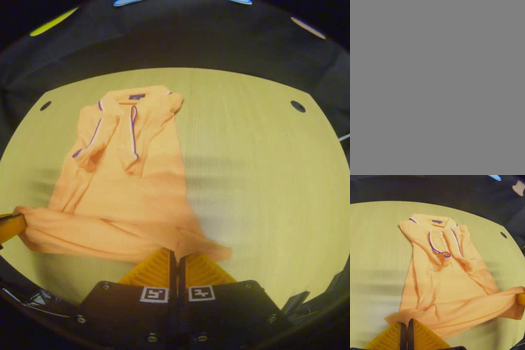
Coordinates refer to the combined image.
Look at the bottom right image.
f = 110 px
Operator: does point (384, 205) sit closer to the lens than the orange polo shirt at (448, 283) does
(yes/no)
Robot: no
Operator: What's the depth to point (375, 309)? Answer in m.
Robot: about 0.177 m
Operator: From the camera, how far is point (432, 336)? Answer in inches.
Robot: about 3.6 in
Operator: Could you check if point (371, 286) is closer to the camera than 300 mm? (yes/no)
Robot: yes
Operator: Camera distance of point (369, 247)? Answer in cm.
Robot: about 26.8 cm
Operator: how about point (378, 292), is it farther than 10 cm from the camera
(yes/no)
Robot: yes
